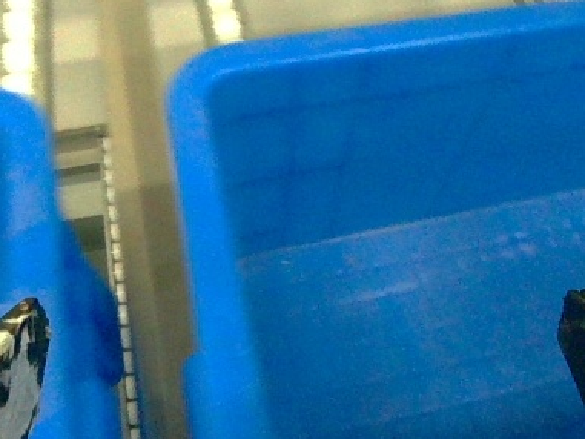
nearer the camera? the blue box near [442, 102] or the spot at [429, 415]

the blue box near [442, 102]

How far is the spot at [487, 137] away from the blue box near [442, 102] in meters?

0.052 meters

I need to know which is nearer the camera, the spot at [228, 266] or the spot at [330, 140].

the spot at [228, 266]

